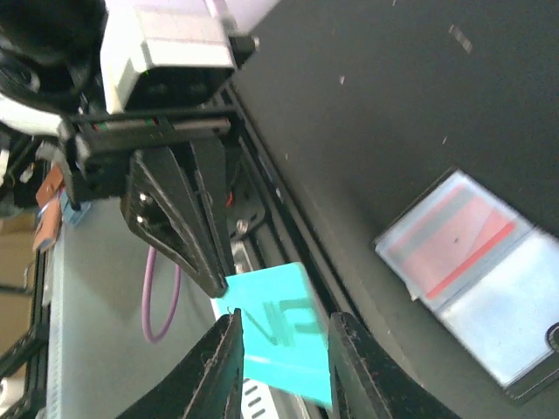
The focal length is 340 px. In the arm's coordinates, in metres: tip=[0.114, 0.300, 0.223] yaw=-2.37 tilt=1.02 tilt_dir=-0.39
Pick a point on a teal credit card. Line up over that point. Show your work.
Teal credit card: at (284, 335)
Going straight down, the gripper lands at: (440, 356)
Gap right in the image: about -0.024 m
Gap up in the image: about 0.002 m
Image right, in the arm's axes = (cos(yaw), sin(yaw)) = (cos(-2.37), sin(-2.37)) = (-0.717, -0.697)
Image up, in the arm's axes = (-sin(yaw), cos(yaw)) = (0.697, -0.717)
Move = gap right * image right + gap up * image up = -0.024 * (-0.717, -0.697) + 0.002 * (0.697, -0.717) = (0.019, 0.015) m
New position = tip + move = (0.114, 0.300) + (0.019, 0.015) = (0.133, 0.315) m
Distance to move = sqrt(0.019^2 + 0.015^2) = 0.024 m
Lined up before the move (within 0.02 m)? 0.024 >= 0.02, so no
